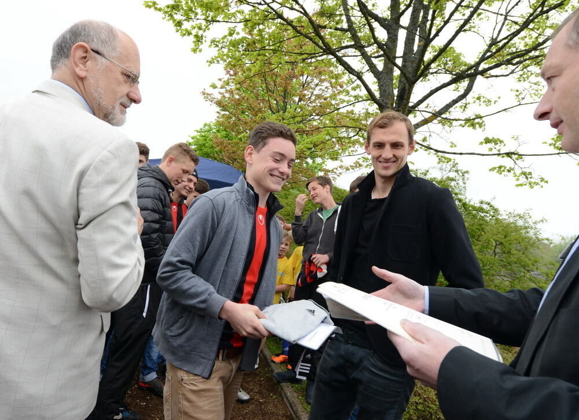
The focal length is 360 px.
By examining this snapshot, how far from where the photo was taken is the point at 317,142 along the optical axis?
1191 cm

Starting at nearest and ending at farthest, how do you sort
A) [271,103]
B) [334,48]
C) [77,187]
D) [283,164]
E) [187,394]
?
[77,187], [187,394], [283,164], [334,48], [271,103]

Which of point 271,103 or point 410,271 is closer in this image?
point 410,271

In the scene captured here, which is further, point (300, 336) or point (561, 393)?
point (300, 336)

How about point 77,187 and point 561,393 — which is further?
point 77,187

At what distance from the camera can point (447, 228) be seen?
7.04 feet

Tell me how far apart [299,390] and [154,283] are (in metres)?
2.26

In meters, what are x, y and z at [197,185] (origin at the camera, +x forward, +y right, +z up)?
(6.05, -1.57, 0.41)

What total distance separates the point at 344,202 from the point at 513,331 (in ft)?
5.10

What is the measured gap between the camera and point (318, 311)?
198 centimetres

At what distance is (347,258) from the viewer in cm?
254

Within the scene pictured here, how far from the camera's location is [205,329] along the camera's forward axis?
2.08 meters

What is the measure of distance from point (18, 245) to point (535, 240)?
704 centimetres

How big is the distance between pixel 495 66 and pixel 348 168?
39.4 ft

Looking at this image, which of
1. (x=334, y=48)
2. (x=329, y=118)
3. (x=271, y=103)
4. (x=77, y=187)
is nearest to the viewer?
(x=77, y=187)

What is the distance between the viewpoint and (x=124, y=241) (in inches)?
56.3

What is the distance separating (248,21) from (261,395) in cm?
575

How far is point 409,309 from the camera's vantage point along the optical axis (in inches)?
55.9

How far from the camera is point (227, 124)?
784 inches

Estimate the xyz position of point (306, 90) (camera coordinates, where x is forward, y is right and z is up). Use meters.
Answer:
(16.78, 0.80, 5.65)

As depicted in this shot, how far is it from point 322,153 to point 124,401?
8238mm

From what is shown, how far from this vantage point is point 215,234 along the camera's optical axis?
2.15 m

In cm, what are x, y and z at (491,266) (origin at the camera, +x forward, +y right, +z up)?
(572, 325, -90)
